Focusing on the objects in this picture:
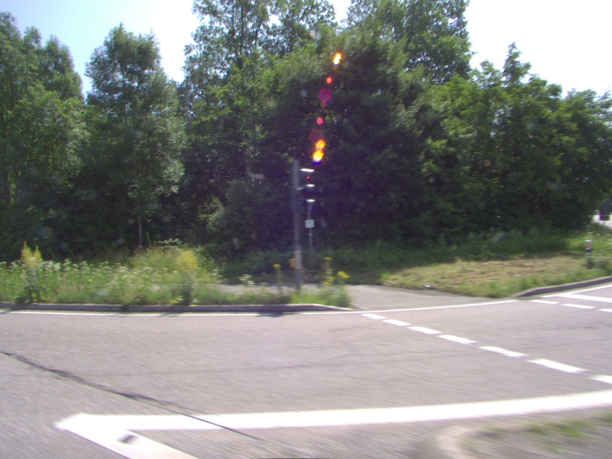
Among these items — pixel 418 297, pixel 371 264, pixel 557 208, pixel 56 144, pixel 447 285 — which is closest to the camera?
pixel 418 297

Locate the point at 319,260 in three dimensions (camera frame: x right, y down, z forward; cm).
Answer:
(50, 113, 1427)

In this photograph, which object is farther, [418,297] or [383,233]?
[383,233]

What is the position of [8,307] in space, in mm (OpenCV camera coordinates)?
(-6762, 1714, 8257)

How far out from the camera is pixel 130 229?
19232 mm

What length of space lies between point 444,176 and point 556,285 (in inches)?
341

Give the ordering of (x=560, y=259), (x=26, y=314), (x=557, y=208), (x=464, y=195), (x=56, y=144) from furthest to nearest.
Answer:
(x=557, y=208), (x=56, y=144), (x=464, y=195), (x=560, y=259), (x=26, y=314)

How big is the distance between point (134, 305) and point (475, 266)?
1225cm

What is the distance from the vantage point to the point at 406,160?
18.3 metres

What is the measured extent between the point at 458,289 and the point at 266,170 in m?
11.7

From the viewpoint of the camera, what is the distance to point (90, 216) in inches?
689

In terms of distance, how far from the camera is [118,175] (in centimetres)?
1600

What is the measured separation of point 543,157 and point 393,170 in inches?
478

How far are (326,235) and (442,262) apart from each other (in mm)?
4955

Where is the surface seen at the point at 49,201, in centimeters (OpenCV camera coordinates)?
(-1214, -128, 1734)

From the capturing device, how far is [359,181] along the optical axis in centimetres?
1611

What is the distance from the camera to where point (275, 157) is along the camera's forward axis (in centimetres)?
1827

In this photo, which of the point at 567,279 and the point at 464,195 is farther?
the point at 464,195

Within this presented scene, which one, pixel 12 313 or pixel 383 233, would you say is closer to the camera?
pixel 12 313

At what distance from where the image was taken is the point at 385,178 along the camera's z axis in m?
16.9

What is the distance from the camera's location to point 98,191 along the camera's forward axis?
18337mm

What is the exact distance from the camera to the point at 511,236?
1779 centimetres

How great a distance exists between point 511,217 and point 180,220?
1879cm
